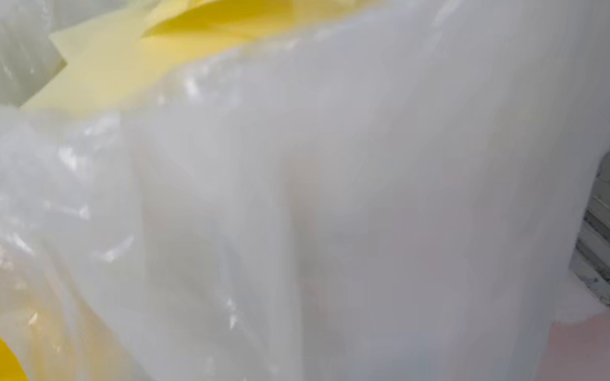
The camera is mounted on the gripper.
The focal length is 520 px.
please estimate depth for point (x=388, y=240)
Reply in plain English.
I'd estimate 13.8 cm.

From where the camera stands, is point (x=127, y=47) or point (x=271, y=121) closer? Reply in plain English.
Point (x=271, y=121).

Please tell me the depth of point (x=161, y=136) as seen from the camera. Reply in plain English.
Maybe 10.4 cm.

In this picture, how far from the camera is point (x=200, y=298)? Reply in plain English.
12.3 cm.

